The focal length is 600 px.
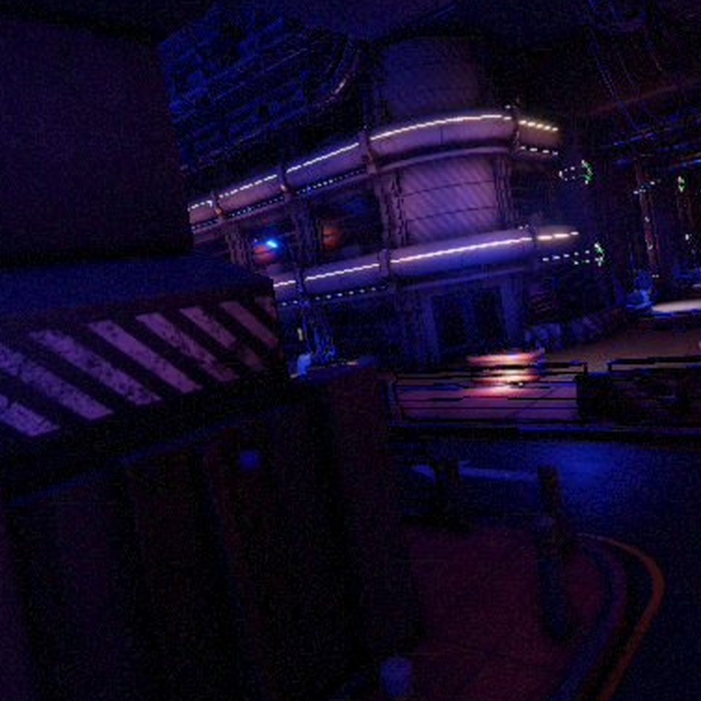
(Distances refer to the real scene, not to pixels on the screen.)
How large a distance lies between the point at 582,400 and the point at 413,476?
3958 millimetres

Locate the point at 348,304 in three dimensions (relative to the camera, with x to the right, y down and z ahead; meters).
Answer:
(-0.01, -2.13, 25.86)

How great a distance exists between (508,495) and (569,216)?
20421 mm

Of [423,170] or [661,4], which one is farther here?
[423,170]

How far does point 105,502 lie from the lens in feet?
13.0

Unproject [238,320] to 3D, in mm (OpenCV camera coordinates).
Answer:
(-963, -283, 5253)

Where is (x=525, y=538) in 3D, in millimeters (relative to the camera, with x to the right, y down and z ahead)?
(2216, 2323, 7572)

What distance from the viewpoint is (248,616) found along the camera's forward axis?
429 cm

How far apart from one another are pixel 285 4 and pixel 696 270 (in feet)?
124

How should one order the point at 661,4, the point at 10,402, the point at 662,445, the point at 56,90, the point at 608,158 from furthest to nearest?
the point at 608,158
the point at 661,4
the point at 662,445
the point at 56,90
the point at 10,402

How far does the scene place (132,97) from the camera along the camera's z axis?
505cm

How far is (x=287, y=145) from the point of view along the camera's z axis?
26.2 metres

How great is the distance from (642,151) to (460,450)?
75.5 feet

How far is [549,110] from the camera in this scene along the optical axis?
84.8 feet

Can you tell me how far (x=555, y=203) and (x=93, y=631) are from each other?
26.6 metres

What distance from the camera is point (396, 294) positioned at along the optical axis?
897 inches

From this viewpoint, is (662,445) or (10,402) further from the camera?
(662,445)

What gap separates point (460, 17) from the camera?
2103cm

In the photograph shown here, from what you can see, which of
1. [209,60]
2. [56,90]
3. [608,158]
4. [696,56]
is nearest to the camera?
[56,90]

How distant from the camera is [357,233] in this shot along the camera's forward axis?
982 inches

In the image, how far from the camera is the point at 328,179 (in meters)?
24.4

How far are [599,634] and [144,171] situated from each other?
575cm

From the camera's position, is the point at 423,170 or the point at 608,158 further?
the point at 608,158
